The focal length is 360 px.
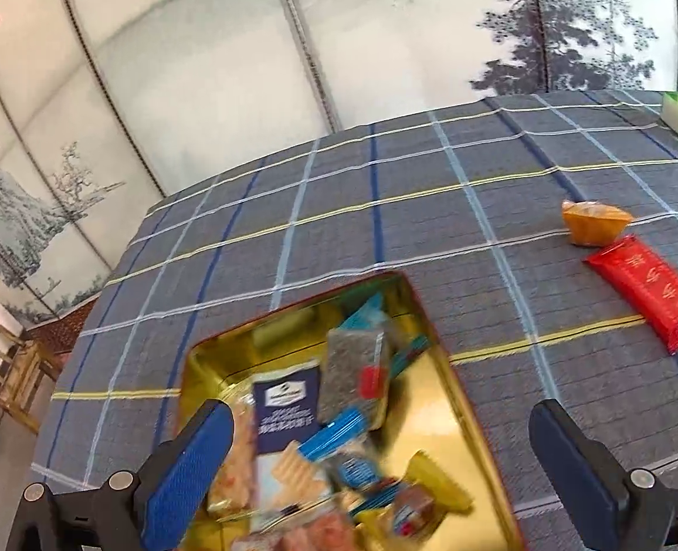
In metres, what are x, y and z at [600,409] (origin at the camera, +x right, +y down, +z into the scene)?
(0.157, 0.080, 0.165)

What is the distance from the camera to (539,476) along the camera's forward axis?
155 mm

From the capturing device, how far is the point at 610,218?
0.727 ft

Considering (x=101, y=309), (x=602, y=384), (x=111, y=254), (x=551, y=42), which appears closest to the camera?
(x=602, y=384)

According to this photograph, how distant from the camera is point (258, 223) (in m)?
0.463

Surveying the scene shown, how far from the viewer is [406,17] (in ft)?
1.908

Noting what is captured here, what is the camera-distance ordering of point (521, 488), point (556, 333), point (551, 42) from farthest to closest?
point (551, 42), point (556, 333), point (521, 488)

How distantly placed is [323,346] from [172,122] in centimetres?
74.9

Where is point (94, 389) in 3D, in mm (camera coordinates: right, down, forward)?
(-296, 127, 343)

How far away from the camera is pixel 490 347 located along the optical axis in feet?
0.746

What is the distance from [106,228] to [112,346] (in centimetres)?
84.2

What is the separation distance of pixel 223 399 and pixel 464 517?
189mm

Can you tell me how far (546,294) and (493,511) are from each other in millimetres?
164

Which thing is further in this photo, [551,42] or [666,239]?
[551,42]

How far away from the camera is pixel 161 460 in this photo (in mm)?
72

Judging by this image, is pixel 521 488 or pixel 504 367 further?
pixel 504 367

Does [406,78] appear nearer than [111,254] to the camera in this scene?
Yes

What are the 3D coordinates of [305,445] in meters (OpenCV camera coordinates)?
(-0.021, 0.096, 0.190)

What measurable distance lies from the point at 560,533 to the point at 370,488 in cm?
11.0

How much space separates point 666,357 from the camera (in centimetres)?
16.4

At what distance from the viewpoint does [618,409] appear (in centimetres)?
16.0

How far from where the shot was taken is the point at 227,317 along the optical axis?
34.5cm

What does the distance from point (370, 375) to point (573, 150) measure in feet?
1.275
